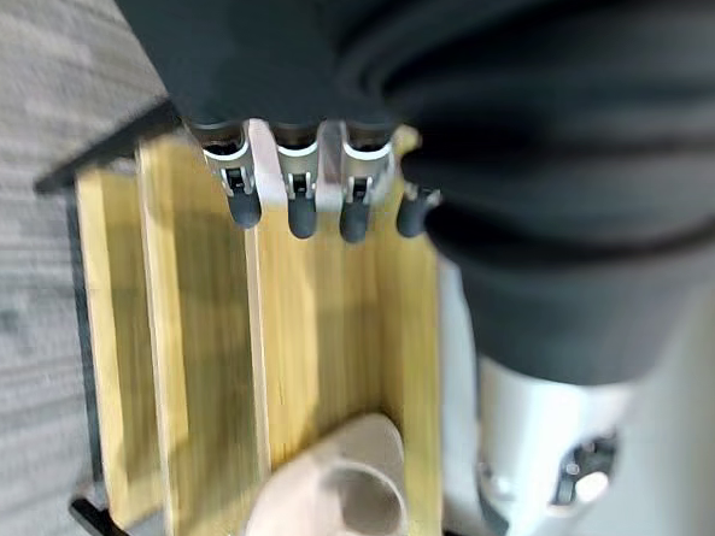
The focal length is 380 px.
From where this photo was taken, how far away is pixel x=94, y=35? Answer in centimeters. roughly 59.9 cm
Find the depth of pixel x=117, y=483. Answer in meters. roughly 0.513 m
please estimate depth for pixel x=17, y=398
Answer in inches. roughly 19.8 in
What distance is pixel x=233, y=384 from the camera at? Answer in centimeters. roughly 47.9 cm
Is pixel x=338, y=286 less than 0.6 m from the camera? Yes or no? yes
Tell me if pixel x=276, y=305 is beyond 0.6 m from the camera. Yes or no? no
